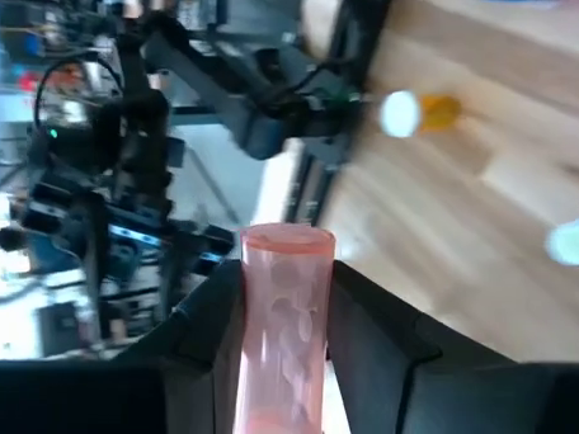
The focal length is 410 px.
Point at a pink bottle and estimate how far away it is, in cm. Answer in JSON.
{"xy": [288, 250], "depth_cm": 9.2}
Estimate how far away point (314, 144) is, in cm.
62.7
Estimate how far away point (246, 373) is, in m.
0.097
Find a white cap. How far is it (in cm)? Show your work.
Location: (400, 109)
Edge pixels: (400, 92), (400, 137)
Apparent size = 137 - 92 = 45 px
True size ~ 4.6 cm
Depth = focal length * true size / apparent size = 410 * 4.6 / 45 = 41.9 cm
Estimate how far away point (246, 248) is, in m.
0.096
